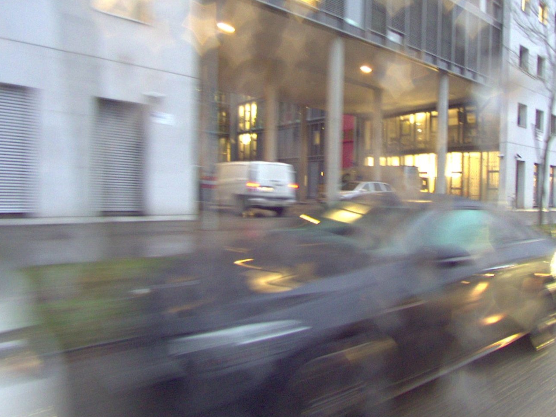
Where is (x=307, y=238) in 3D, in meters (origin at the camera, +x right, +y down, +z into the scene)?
(0.24, 0.23, 3.43)

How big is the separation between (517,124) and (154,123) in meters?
22.6

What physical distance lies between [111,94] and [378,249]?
364 inches

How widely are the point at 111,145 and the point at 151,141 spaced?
1071mm

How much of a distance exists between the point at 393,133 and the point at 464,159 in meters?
6.49

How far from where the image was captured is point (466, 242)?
382cm

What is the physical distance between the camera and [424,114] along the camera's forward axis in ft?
103

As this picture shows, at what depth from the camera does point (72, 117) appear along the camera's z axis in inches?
427

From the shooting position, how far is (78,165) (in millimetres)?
10979

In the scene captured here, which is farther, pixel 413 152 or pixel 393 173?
pixel 413 152

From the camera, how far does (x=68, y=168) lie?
1085 centimetres

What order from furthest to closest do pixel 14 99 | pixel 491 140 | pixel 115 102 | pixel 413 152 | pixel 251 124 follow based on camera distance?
1. pixel 251 124
2. pixel 413 152
3. pixel 491 140
4. pixel 115 102
5. pixel 14 99

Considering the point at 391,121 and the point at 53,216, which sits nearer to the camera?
the point at 53,216

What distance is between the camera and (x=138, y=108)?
12.4 meters

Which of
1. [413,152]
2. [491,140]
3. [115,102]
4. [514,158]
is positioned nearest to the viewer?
[115,102]

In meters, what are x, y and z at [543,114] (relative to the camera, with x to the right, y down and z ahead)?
(18.11, -6.14, 28.01)

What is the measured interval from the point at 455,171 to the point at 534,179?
4953 millimetres

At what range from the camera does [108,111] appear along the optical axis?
11.9m

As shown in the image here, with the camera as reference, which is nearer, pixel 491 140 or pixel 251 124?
pixel 491 140

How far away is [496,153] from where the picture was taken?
1070 inches

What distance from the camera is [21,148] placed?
10.4 m

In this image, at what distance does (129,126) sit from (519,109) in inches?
919

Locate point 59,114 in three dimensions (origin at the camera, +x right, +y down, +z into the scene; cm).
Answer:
(-523, -218, 1067)
